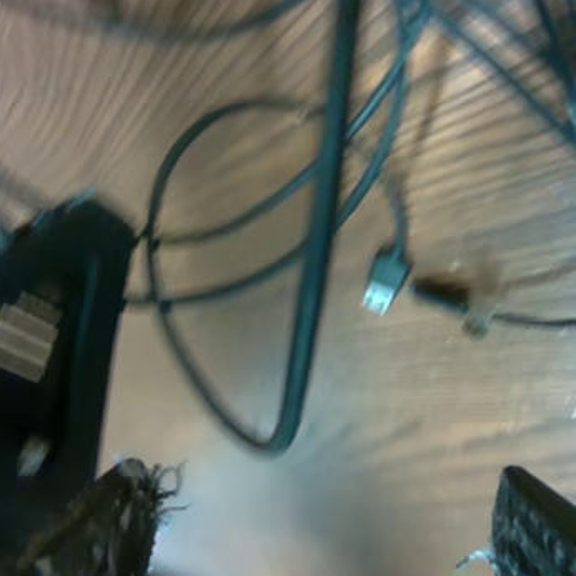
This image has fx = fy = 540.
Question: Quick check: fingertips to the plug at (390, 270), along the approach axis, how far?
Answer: 14.9 centimetres.

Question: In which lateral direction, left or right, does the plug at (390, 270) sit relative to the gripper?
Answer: Right.

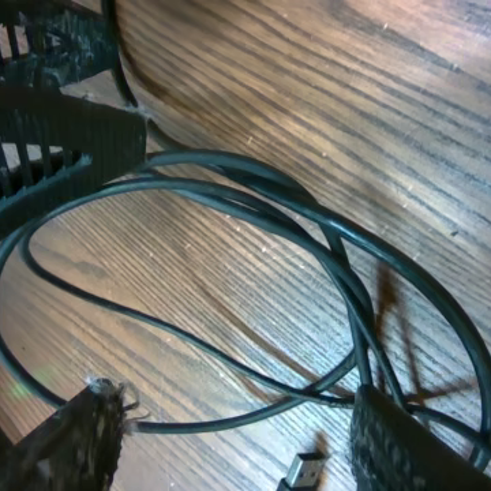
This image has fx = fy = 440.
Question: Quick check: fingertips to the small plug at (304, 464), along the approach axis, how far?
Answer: 4.9 centimetres.

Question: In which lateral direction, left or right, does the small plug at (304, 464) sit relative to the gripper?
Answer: Right.

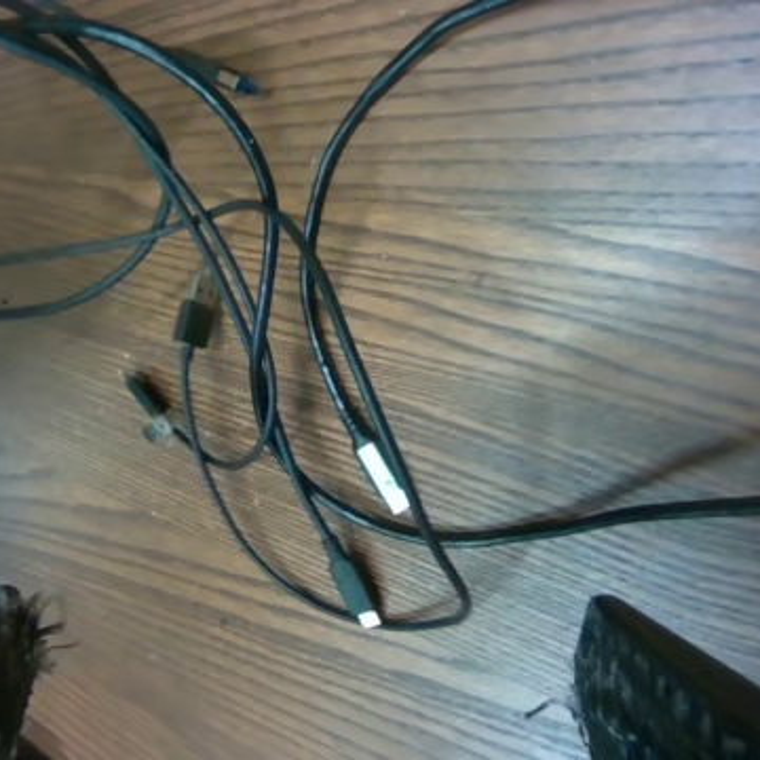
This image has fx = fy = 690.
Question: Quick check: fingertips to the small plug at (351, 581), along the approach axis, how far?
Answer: 14.6 centimetres.

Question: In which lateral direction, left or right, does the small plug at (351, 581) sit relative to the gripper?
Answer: Right.

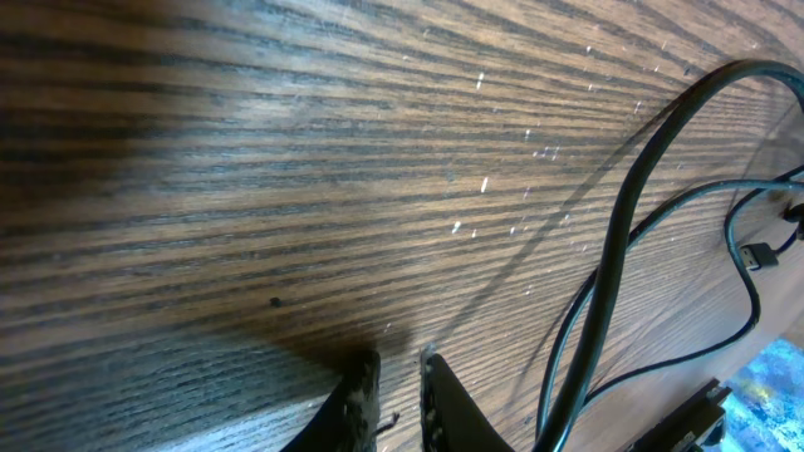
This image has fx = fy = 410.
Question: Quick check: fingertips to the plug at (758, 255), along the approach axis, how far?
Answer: 15.6 centimetres.

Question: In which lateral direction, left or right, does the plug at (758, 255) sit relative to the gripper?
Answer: Right.

